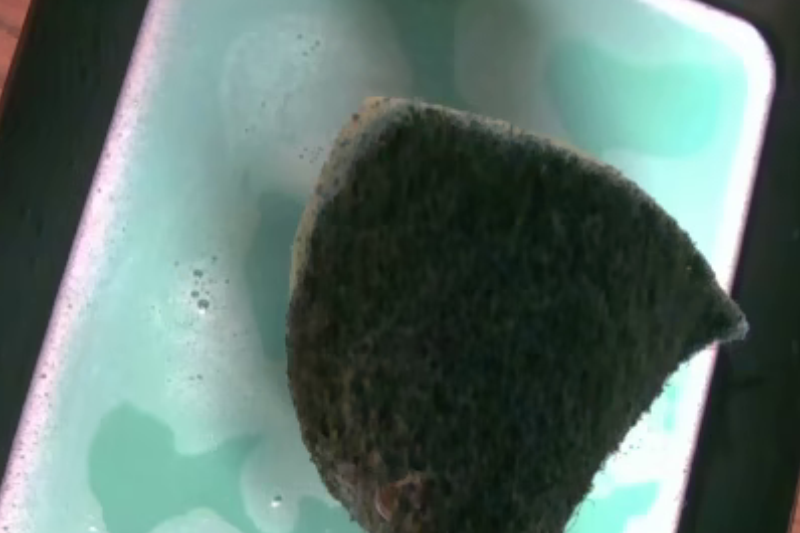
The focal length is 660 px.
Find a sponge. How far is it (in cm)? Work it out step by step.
Position in the image: (509, 298)
Endpoints: (348, 510), (592, 161)
Apparent size = sqrt((592 - 348)^2 + (510 - 161)^2) = 426 px
True size ≈ 4.9 cm
Depth = focal length * true size / apparent size = 660 * 4.9 / 426 = 7.6 cm
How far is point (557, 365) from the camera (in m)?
0.07
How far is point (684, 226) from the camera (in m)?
0.19
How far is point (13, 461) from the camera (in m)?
0.15
